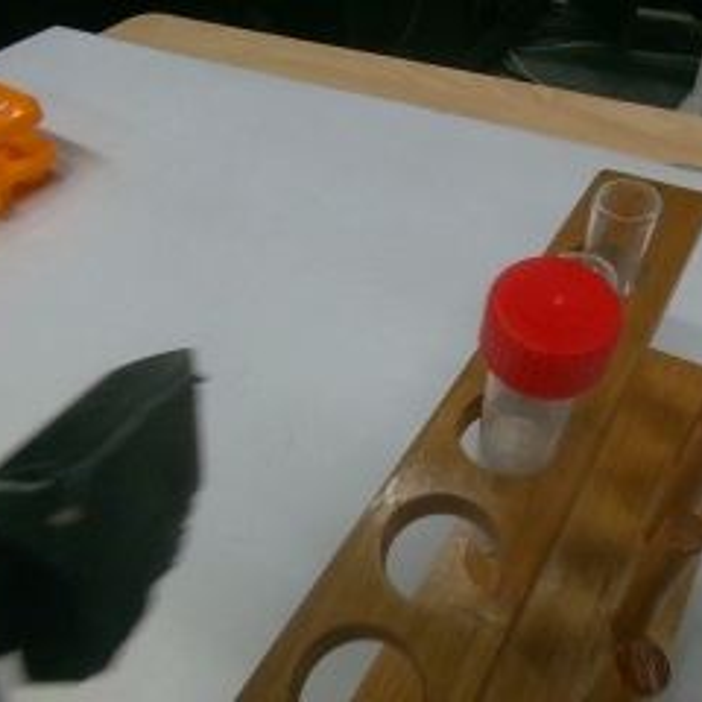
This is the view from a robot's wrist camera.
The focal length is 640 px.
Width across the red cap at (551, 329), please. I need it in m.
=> I'd put it at 0.019 meters.
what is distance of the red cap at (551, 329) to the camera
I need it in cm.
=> 9.3 centimeters.
